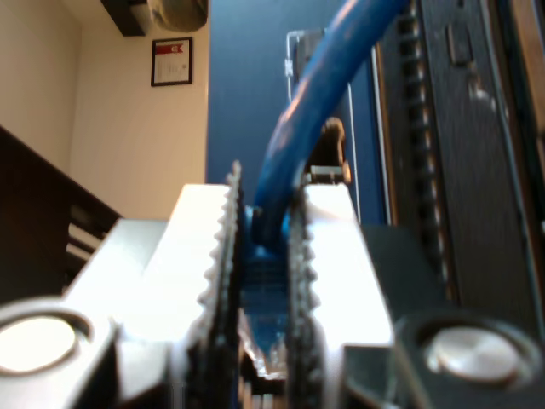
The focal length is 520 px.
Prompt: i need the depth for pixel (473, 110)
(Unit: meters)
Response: 0.13 meters, roughly.

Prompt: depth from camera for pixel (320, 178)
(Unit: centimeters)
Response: The depth is 14 centimeters.

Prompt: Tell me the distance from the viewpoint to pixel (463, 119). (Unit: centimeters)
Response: It's roughly 13 centimeters from the lens.

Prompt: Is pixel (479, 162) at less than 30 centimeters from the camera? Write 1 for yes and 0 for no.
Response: 1

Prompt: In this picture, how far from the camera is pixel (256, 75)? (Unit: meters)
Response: Roughly 0.16 meters.

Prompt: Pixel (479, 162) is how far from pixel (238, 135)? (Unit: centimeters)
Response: About 7 centimeters.

